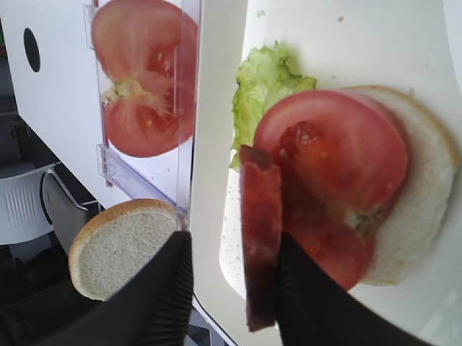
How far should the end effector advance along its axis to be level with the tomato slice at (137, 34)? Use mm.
105 mm ahead.
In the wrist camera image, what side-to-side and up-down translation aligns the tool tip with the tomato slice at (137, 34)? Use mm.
51 mm left and 68 mm up.
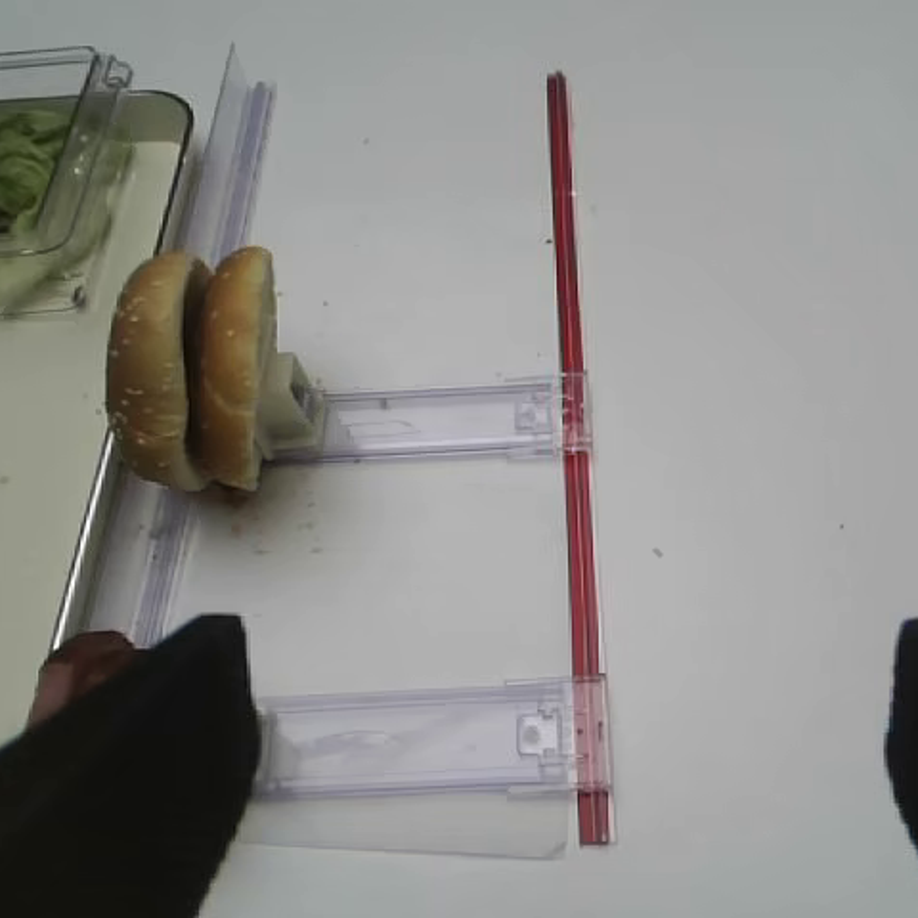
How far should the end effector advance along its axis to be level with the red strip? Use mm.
216 mm ahead.
